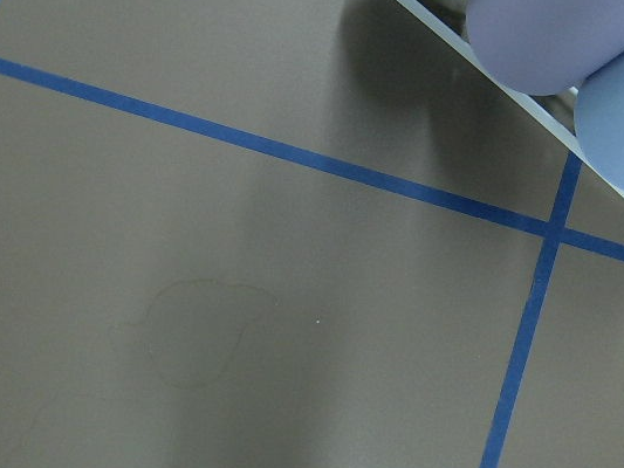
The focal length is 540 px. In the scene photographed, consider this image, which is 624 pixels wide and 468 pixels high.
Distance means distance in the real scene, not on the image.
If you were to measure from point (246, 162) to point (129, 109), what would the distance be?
86mm

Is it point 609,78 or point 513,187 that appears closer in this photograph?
point 609,78

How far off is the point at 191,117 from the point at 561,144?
0.793 feet

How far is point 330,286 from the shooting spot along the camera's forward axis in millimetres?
346

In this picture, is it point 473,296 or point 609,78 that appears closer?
point 609,78

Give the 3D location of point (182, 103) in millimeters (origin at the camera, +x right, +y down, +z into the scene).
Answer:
(-86, -86, 356)

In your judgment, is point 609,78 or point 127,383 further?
point 127,383

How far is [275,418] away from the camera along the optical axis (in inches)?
13.42

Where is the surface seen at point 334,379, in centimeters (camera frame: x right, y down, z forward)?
(1.4, 9.2, 34.2)

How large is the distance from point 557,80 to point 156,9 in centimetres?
25.6

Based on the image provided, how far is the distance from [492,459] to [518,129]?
0.21m

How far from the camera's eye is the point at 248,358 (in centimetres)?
34.4

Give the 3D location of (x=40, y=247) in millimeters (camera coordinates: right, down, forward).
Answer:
(-177, 9, 351)

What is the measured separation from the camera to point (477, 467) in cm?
33.6

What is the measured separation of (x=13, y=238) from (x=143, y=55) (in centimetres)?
14.7

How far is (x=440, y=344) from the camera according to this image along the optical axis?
342mm

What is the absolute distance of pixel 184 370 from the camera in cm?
34.4

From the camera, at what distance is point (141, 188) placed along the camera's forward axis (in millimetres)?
353

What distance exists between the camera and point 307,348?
1.127 feet

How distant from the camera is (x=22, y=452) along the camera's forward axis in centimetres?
34.2

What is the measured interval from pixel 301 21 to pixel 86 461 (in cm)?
31.6
